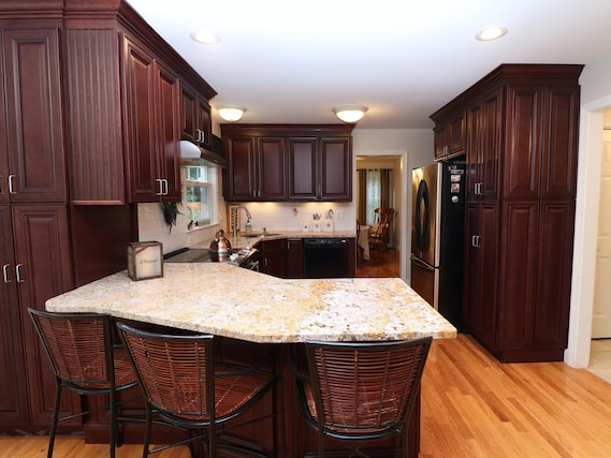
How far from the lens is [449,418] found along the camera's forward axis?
218 centimetres

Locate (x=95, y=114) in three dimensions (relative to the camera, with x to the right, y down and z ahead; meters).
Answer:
(-1.13, -0.62, 1.89)

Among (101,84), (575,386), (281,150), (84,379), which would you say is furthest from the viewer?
(281,150)

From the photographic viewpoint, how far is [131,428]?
2.01m

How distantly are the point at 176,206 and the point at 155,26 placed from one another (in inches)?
64.2

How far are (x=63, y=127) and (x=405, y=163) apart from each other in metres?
4.25

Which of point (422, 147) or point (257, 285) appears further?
point (422, 147)

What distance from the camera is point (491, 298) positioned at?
9.75 feet

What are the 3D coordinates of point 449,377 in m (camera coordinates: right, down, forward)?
(1.16, 1.19, 2.70)

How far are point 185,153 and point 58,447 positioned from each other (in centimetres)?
199

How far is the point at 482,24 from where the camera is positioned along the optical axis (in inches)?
77.6

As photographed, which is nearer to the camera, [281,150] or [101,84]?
[101,84]

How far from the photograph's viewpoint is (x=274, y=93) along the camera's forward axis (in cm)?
336

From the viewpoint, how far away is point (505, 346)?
2.87 m

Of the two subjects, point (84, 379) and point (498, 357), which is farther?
point (498, 357)

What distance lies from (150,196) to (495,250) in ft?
8.97

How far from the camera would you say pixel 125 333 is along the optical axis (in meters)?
1.31

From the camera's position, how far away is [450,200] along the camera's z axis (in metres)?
3.57

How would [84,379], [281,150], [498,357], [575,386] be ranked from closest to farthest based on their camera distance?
[84,379] → [575,386] → [498,357] → [281,150]

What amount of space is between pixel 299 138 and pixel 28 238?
11.2 ft

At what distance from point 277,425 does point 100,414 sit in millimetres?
1133

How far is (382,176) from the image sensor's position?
30.3 feet

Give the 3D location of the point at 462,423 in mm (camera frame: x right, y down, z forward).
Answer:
(997, 1233, 2132)
